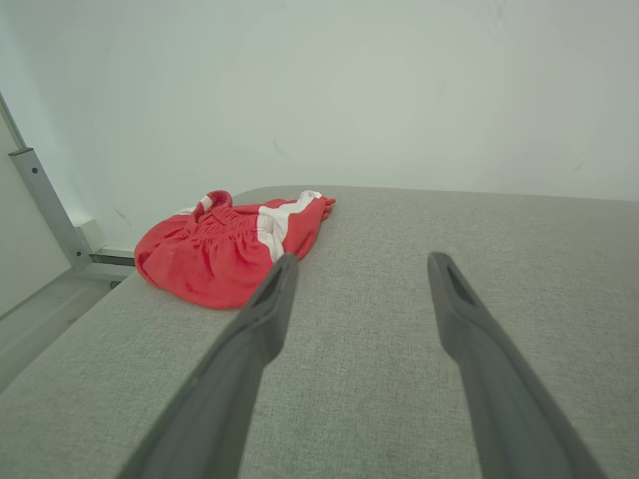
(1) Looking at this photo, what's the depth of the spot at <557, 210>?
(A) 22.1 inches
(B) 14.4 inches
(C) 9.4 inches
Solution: B
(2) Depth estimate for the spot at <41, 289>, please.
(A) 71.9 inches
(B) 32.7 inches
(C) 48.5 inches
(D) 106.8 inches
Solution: B
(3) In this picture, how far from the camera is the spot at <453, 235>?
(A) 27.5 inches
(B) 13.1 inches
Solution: B
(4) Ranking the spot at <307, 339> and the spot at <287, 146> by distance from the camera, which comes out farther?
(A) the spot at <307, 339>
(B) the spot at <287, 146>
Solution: B
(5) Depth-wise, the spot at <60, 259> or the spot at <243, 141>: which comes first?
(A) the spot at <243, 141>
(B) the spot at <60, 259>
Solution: A
